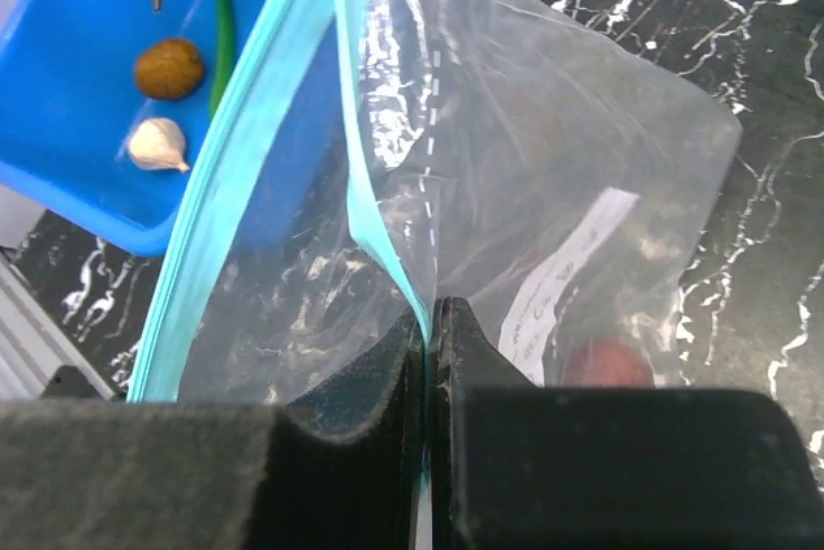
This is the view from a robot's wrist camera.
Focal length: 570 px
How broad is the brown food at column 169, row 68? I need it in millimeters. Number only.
65
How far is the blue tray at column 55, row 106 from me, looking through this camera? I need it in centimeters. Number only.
50.4
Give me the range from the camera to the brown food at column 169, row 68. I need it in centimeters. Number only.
51.4
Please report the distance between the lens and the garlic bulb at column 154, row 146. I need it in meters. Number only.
0.497
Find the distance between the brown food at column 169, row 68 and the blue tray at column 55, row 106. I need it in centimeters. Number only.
10.6
